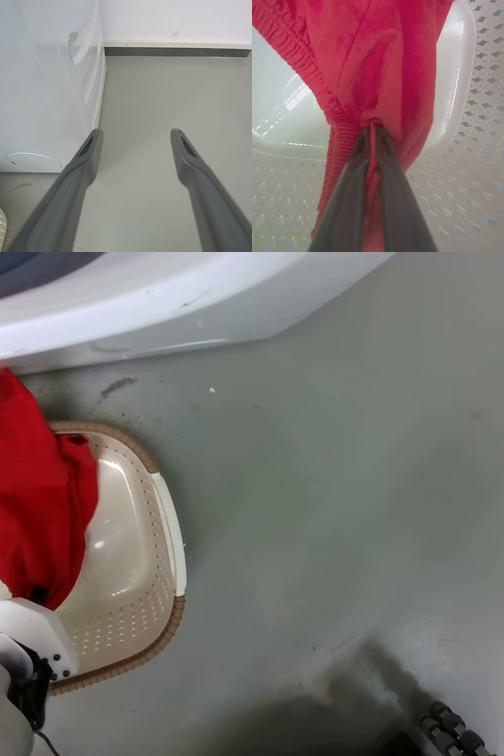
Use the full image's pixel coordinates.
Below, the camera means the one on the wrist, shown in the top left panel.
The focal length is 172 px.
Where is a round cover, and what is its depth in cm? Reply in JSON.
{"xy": [33, 161], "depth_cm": 38.8}
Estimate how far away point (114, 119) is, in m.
0.596
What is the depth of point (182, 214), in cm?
41.5
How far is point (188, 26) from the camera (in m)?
0.718
